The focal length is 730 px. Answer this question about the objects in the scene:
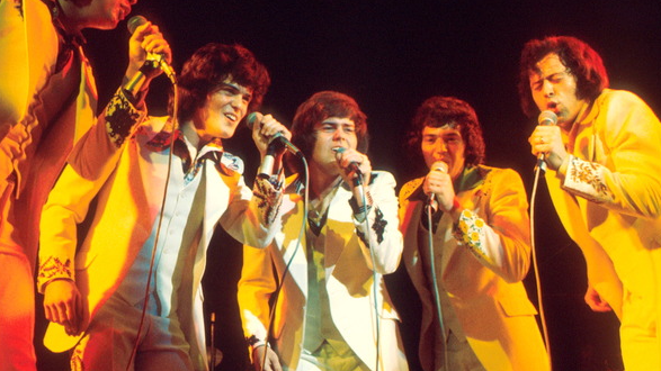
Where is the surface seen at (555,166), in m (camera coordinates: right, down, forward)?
(0.86, -0.07, 2.84)

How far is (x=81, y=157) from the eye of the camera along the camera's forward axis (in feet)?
9.02

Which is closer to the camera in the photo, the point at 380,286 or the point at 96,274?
the point at 96,274

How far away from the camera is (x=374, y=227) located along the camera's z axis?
9.66 feet

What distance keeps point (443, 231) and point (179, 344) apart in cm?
125

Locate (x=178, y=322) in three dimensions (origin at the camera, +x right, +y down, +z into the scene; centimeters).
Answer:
(-57, 51, 272)

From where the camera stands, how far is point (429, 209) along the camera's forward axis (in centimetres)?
298

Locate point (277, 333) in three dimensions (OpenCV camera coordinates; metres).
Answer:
(-0.22, 0.60, 2.96)

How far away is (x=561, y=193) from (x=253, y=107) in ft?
4.68

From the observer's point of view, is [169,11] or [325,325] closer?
[325,325]

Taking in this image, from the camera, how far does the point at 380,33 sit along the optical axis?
405cm

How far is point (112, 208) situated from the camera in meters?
2.75

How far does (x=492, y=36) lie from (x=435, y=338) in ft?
5.93

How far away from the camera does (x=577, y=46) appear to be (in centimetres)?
339

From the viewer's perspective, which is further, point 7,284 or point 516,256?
point 516,256

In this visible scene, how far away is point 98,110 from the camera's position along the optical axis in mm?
3238

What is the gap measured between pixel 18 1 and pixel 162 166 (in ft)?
2.69

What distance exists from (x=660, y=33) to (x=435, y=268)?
191 centimetres

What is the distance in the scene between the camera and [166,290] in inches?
106

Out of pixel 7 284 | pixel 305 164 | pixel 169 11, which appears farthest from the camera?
pixel 169 11

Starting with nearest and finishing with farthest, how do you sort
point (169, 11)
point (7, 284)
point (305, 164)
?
point (7, 284) → point (305, 164) → point (169, 11)

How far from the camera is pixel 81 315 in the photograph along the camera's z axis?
2.50 metres

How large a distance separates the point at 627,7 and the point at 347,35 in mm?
1505
